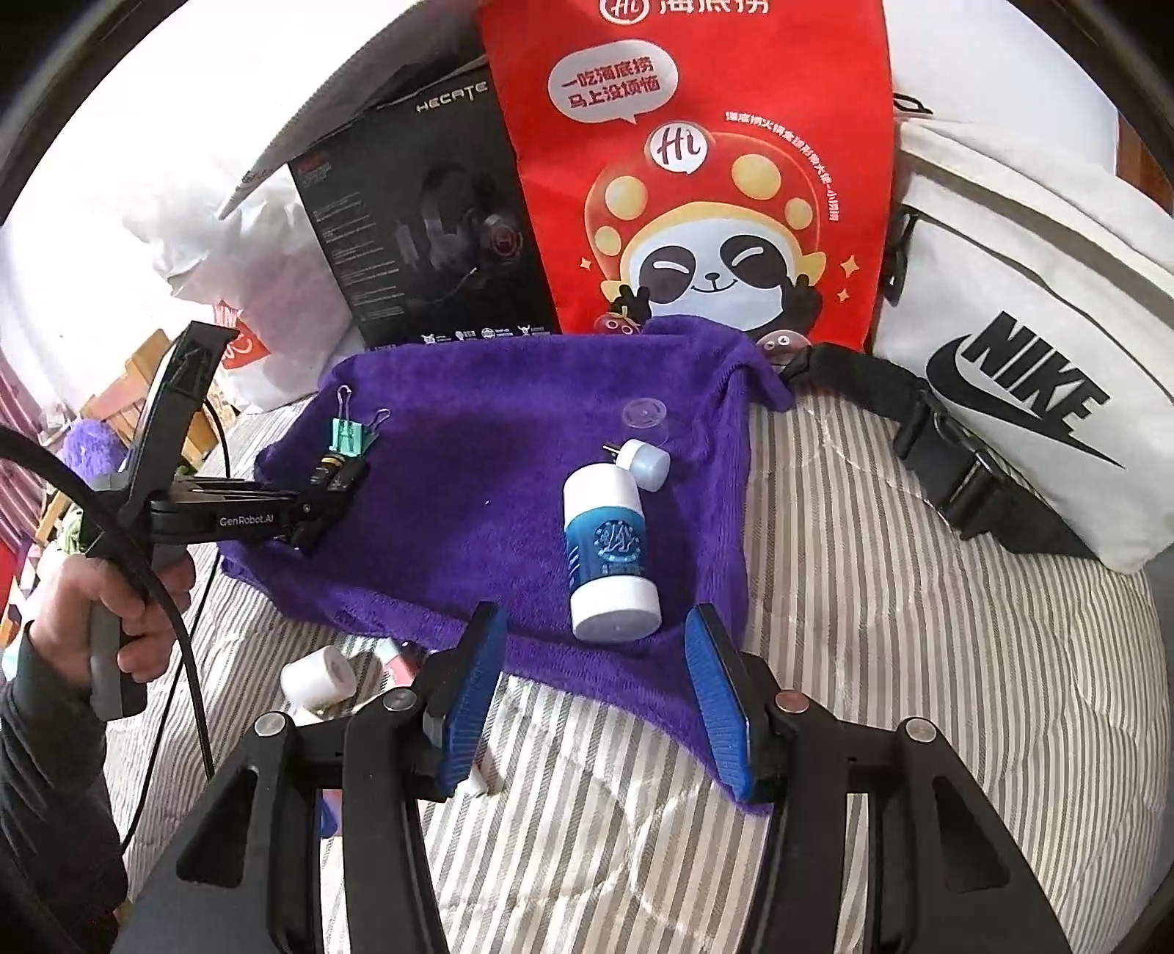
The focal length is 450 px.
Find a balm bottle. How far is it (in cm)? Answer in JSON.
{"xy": [613, 597], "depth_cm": 16.6}
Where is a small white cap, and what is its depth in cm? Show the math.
Location: (642, 459)
Edges: (618, 454), (666, 475)
Size in pixels = √((666 − 618)² + (475 − 454)²) = 52 px
Actual size ≈ 2.7 cm
Depth = focal length × actual size ÷ size in pixels = 450 × 2.7 ÷ 52 = 23.4 cm
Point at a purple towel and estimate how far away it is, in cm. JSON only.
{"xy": [454, 518], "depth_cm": 25.3}
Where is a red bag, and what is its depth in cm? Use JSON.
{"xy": [706, 150], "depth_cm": 19.4}
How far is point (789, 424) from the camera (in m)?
0.260
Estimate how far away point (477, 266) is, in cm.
30.6
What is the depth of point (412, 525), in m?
0.256
